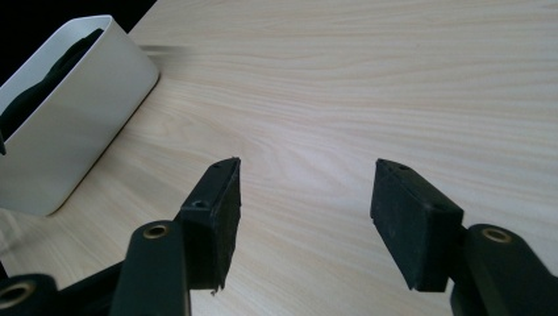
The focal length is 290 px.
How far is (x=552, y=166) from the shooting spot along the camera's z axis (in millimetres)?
163

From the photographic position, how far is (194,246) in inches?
2.83

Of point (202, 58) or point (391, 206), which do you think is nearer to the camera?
point (391, 206)

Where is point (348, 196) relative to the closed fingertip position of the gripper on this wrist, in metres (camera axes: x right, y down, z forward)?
(0.042, 0.019, 0.096)

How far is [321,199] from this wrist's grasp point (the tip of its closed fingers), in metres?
0.11

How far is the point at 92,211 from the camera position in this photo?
1.110 feet

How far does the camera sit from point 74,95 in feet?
1.11

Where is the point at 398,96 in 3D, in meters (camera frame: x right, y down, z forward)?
(0.098, -0.051, 0.232)

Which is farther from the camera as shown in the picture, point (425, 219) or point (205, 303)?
point (205, 303)

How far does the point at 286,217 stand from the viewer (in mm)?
222

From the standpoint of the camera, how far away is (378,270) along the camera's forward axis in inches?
6.91

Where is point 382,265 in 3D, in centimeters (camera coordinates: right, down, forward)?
(6.5, 6.6, 17.6)

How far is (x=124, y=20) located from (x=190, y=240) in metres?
0.73

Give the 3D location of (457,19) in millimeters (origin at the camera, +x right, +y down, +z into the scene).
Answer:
(155, -121, 245)

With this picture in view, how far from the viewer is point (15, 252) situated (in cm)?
36.9

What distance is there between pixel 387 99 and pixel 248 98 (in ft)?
0.49

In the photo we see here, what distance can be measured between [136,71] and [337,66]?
282mm

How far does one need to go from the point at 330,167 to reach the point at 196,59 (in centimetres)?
29.0

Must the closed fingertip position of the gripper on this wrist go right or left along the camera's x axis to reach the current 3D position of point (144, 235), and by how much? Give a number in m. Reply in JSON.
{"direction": "left", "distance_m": 0.040}

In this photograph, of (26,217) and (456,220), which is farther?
(26,217)

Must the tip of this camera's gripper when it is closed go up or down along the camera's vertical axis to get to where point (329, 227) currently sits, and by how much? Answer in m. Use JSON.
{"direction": "down", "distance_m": 0.040}

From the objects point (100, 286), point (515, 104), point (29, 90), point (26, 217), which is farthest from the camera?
point (26, 217)

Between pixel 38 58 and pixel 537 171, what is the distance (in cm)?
63.1

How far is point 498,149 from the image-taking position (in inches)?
7.08

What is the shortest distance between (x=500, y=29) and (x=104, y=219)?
1.374ft

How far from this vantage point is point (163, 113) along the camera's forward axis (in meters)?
0.38

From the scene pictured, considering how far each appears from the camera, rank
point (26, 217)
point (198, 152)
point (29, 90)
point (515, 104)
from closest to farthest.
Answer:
point (515, 104) → point (198, 152) → point (29, 90) → point (26, 217)
